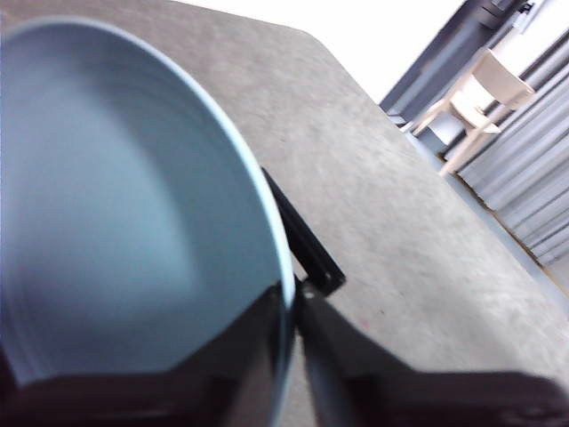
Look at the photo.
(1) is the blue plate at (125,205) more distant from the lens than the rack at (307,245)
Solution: Nope.
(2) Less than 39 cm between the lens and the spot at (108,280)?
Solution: Yep.
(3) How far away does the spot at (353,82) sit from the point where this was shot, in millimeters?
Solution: 859 mm.
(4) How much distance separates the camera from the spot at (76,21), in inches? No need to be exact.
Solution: 6 in.
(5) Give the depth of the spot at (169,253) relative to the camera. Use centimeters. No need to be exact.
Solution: 17 cm.
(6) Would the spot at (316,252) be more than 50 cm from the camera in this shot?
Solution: Nope.
